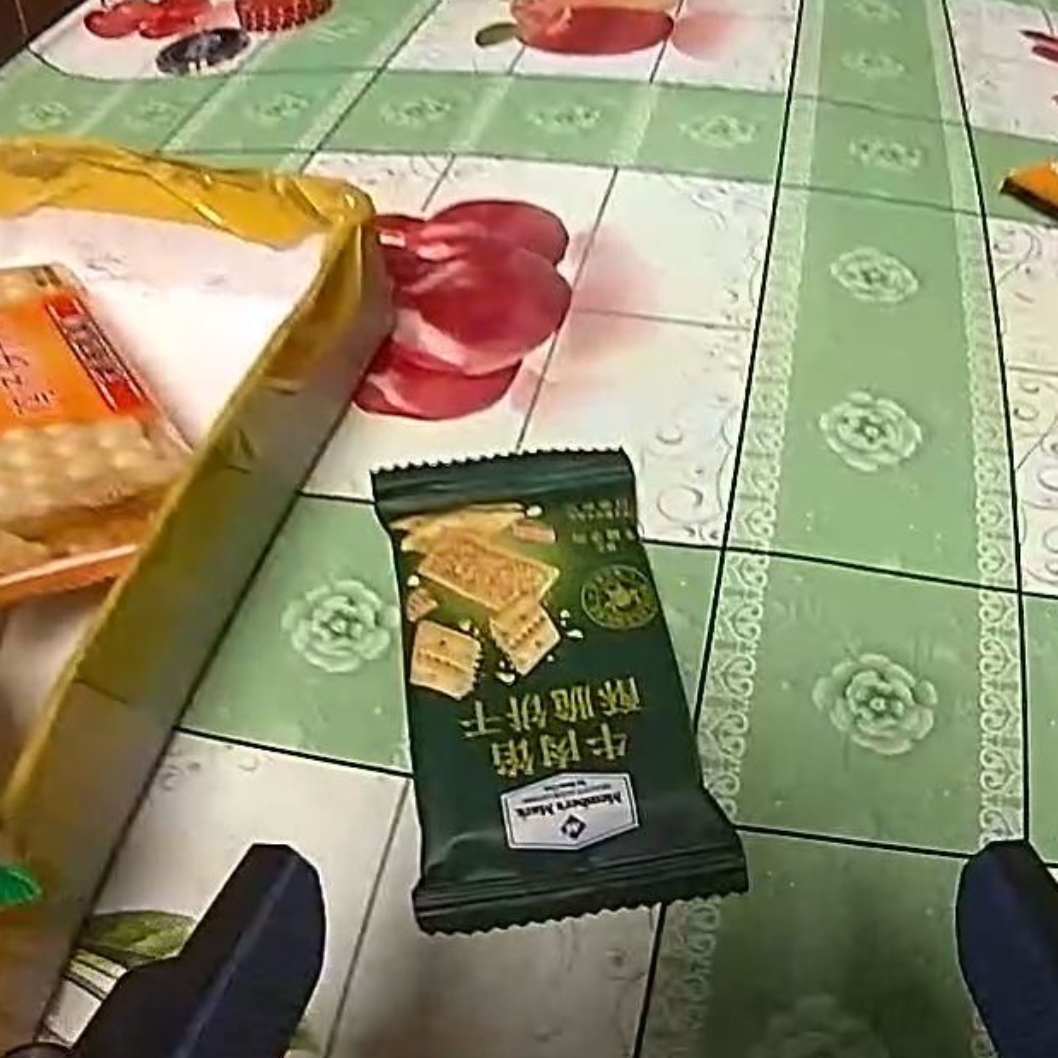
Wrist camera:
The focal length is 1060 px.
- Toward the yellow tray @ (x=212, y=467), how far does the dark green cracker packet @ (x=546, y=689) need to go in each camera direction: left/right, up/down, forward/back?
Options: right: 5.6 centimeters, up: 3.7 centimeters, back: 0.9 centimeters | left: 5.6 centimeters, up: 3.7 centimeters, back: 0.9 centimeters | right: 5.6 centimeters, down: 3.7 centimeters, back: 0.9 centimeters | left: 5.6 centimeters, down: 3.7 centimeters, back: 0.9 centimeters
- left: 5.6 centimeters, up: 3.7 centimeters, back: 0.9 centimeters
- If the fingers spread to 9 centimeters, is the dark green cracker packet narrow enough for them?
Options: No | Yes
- Yes
